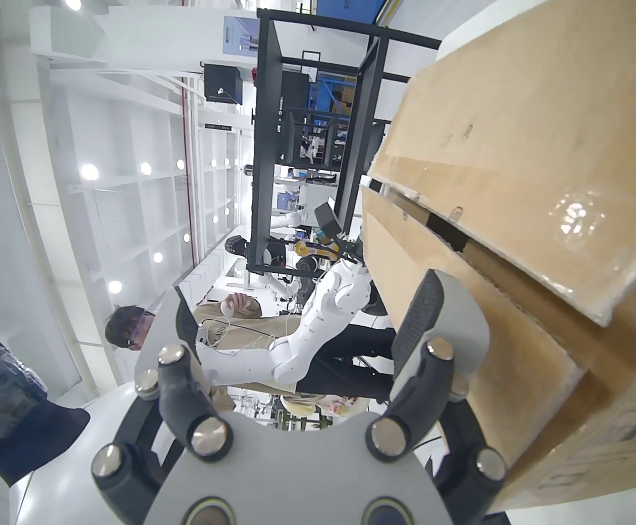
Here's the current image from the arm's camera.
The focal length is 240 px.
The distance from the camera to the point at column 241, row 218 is 623.4 centimetres.
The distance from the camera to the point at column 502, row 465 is 6.1 centimetres.
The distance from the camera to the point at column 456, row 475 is 6.2 centimetres.
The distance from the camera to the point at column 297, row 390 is 105.6 centimetres.
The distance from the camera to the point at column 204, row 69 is 292.7 centimetres.
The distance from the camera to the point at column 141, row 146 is 407.3 centimetres.
